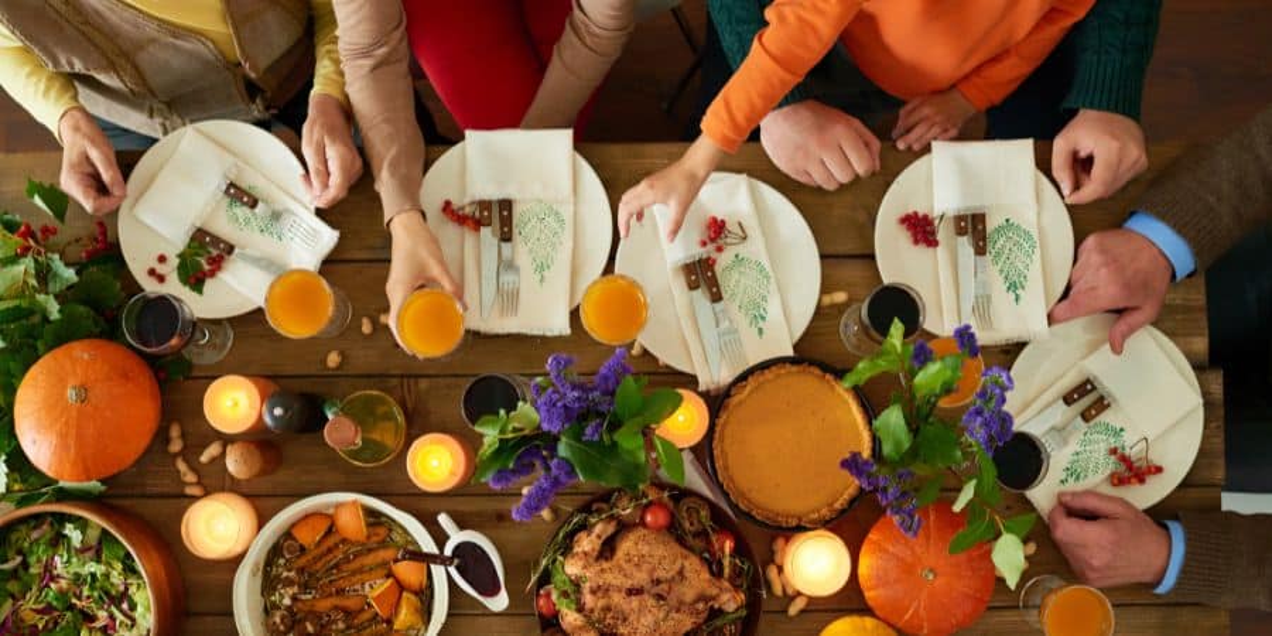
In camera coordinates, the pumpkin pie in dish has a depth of 4.1 ft.
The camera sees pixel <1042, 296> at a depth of 4.3 ft.
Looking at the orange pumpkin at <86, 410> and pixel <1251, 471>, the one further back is pixel <1251, 471>.
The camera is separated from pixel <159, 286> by 4.4 ft.
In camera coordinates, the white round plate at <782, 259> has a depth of 4.4 ft.
